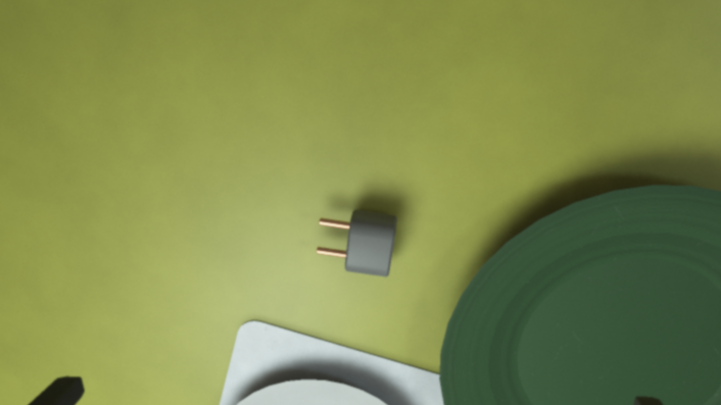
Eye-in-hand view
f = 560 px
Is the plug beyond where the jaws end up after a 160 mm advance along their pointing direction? Yes.
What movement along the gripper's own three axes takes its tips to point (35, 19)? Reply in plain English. 199 mm left, 54 mm up and 239 mm forward in the hand's frame.
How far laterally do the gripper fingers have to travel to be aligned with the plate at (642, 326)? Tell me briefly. About 155 mm right.
